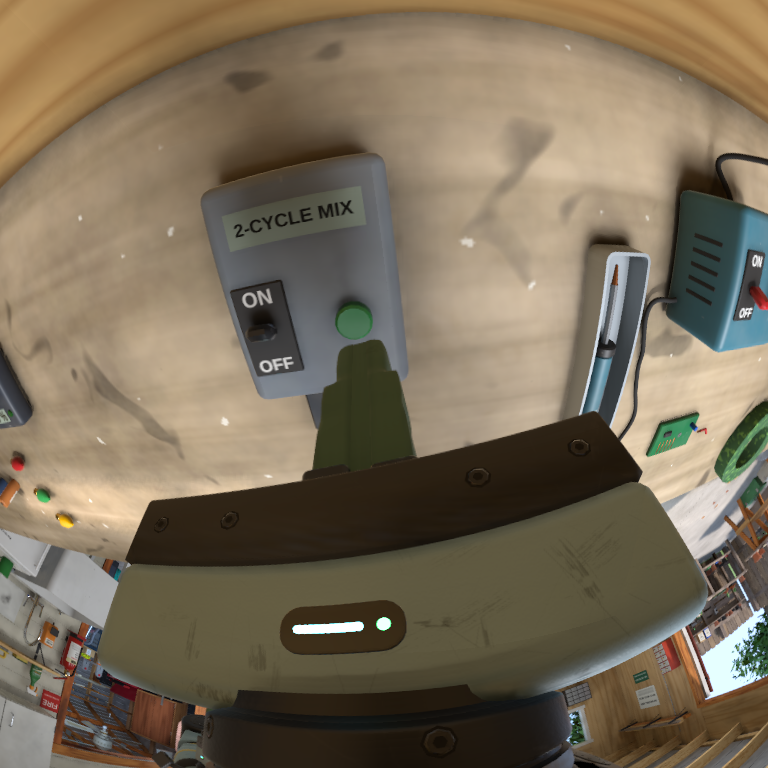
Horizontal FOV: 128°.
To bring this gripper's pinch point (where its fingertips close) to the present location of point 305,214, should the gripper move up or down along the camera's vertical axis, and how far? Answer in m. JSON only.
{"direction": "up", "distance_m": 0.082}

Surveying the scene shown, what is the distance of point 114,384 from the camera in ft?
0.898

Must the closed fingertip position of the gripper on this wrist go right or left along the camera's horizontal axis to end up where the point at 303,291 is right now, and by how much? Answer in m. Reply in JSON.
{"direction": "left", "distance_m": 0.039}

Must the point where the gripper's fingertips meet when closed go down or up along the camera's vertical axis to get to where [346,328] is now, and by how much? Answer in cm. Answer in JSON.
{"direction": "up", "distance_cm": 2.2}

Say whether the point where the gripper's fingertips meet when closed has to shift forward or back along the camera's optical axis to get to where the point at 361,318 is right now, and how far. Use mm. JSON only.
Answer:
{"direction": "forward", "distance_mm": 41}

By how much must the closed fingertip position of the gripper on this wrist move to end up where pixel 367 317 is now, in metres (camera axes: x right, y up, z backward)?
(-0.001, 0.028, -0.040)

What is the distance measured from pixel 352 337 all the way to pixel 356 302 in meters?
0.021

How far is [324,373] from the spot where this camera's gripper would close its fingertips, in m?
0.078

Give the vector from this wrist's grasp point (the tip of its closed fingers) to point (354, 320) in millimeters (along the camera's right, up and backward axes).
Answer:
(-9, 26, -41)

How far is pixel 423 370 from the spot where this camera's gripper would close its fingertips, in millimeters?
140

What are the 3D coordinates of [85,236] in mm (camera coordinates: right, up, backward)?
(-253, 125, -193)

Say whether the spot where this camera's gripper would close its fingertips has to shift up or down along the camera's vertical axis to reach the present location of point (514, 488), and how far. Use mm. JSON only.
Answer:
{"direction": "down", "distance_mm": 28}

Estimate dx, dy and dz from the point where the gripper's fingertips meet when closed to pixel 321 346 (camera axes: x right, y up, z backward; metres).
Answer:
(-0.031, 0.014, -0.061)

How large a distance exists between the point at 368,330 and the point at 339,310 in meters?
0.020

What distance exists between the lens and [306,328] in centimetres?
20.6

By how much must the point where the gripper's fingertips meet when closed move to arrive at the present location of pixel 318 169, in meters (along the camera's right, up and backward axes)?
(-0.027, 0.104, -0.003)

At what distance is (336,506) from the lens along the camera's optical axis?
6.1cm

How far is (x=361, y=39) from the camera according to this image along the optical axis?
14.3cm

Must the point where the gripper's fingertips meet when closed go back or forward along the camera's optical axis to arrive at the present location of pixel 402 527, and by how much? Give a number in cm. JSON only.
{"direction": "back", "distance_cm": 9.8}

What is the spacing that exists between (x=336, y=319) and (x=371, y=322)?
20mm
